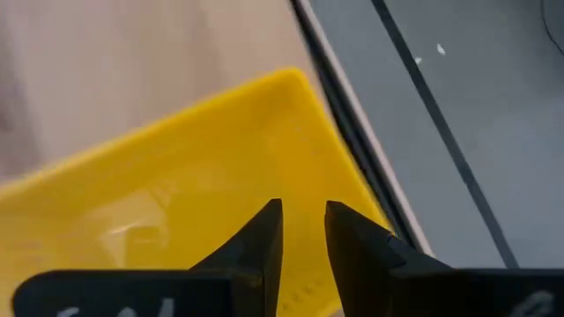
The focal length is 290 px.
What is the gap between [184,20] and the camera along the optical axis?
22.2cm

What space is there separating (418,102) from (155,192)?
3.516 ft

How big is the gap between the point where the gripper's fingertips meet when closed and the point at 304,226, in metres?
0.091

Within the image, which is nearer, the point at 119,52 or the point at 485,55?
the point at 119,52

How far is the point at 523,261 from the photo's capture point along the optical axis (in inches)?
38.77

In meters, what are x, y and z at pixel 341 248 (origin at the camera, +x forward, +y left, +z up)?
(0.086, -0.018, -0.027)

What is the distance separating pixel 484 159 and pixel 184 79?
115.0 centimetres

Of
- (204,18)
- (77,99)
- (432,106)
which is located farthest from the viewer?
(432,106)

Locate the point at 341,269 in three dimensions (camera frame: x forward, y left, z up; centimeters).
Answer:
(8.7, -1.8, -3.3)

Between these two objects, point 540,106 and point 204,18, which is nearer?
point 204,18

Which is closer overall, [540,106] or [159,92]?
[159,92]

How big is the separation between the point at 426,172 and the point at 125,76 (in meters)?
1.004

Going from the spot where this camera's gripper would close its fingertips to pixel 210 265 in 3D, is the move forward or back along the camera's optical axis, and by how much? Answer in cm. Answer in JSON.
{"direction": "back", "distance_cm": 4.9}

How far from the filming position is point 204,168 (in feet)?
0.623

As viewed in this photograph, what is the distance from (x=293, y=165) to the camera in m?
0.197

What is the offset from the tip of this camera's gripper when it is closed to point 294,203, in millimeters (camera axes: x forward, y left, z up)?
(88, 1, -12)

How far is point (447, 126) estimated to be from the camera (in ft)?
3.355

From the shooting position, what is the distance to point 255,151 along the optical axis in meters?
0.196

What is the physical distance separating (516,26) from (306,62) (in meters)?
1.437

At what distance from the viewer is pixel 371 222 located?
0.084 meters

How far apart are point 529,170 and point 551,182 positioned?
0.359ft

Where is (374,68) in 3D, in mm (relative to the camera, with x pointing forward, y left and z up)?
(1029, -339, 331)

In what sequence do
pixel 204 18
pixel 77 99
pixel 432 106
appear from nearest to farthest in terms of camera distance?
pixel 77 99 → pixel 204 18 → pixel 432 106

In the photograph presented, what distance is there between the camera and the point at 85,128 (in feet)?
0.626

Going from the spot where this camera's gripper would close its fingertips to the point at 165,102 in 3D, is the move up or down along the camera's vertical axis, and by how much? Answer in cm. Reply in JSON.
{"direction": "up", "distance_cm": 6.0}

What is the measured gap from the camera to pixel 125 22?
210mm

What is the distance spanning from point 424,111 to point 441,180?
0.842ft
